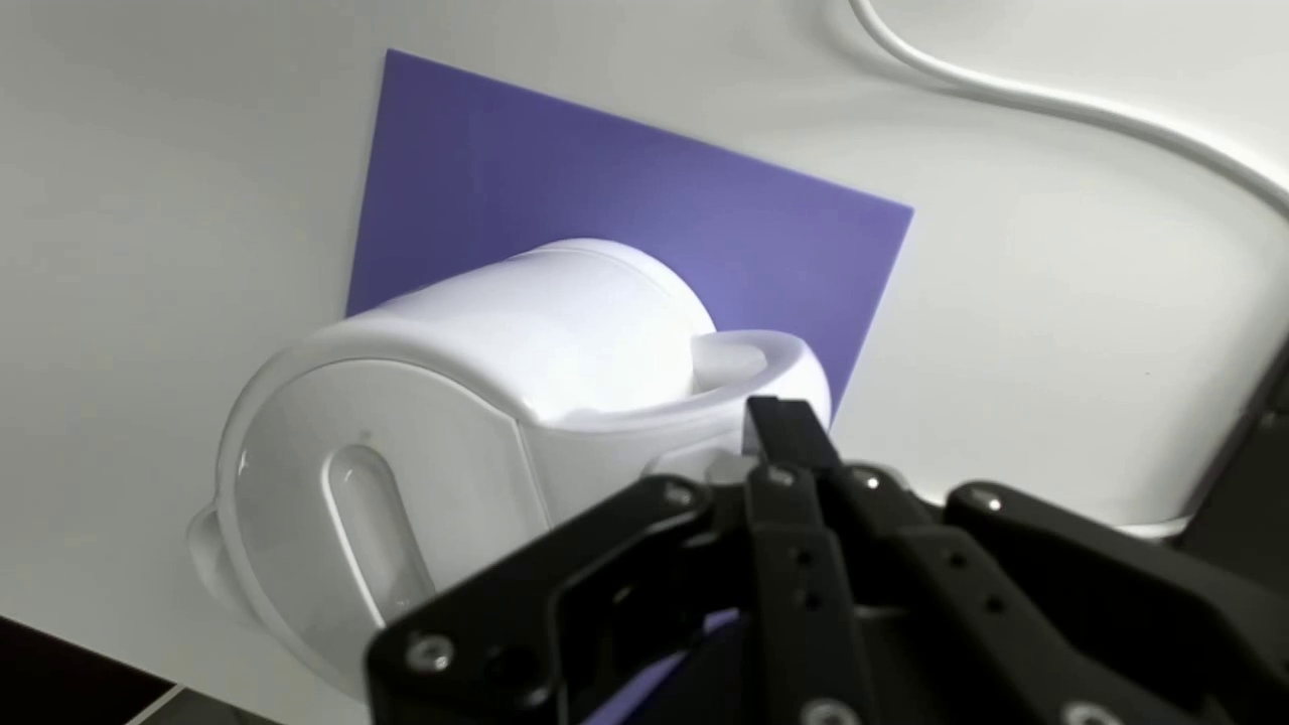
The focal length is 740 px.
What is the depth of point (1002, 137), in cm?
30.6
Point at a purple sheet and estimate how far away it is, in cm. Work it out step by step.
Position in the image: (508, 169)
Edges: (368, 181), (888, 274)
Size in pixels = √((888 − 368)² + (274 − 181)²) = 528 px
Actual size ≈ 26.2 cm
Distance = focal length × actual size ÷ size in pixels = 740 × 26.2 ÷ 528 = 36.7 cm
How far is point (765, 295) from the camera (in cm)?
34.6
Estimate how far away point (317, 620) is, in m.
0.22
